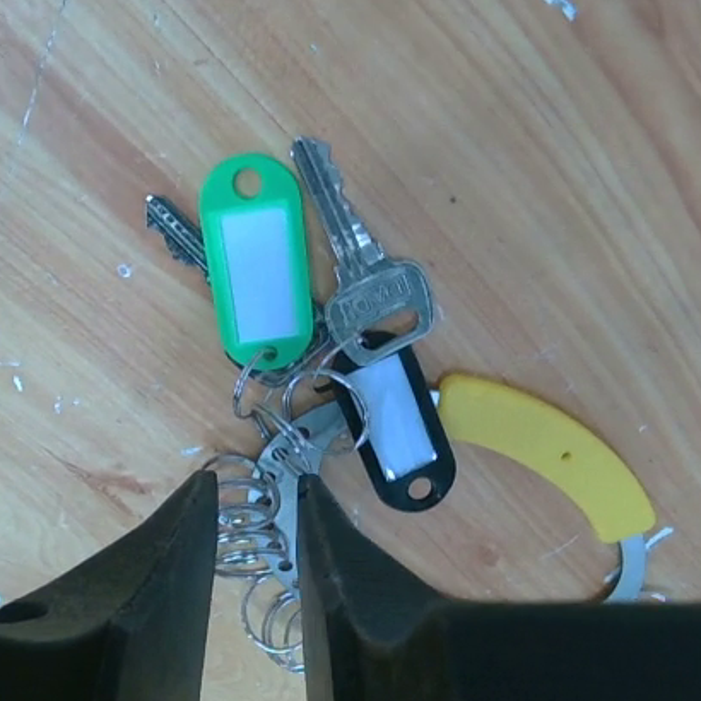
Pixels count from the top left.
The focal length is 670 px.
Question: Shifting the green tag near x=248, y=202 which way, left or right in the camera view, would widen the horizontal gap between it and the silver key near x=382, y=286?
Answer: left

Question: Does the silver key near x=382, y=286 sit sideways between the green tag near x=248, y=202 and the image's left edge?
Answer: no

